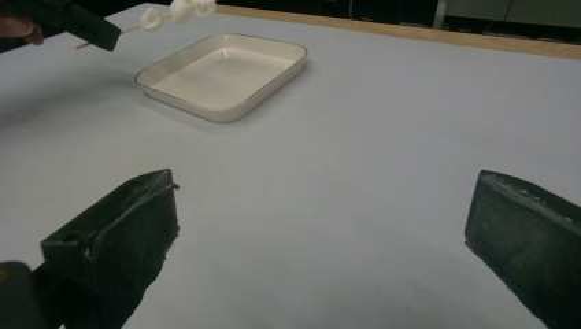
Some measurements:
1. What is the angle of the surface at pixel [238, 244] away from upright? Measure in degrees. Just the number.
90
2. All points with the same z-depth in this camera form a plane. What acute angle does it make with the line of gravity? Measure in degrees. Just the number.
43
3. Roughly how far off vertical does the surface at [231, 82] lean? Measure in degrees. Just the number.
89
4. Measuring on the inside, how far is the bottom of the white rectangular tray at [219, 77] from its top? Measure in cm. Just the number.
1.7
